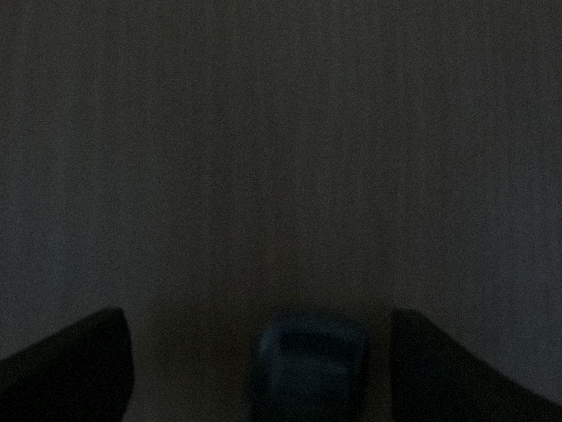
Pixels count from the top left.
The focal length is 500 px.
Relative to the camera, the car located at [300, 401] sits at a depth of 11.2 cm.
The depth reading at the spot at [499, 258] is 12.5 cm.
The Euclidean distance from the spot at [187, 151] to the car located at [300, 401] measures 7.0 cm.
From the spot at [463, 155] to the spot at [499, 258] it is 2.8 cm.
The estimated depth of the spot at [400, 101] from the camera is 13.1 cm.
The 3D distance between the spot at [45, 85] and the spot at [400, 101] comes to 9.8 cm.
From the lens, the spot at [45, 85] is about 14.2 cm away.
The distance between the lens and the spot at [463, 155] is 12.8 cm.
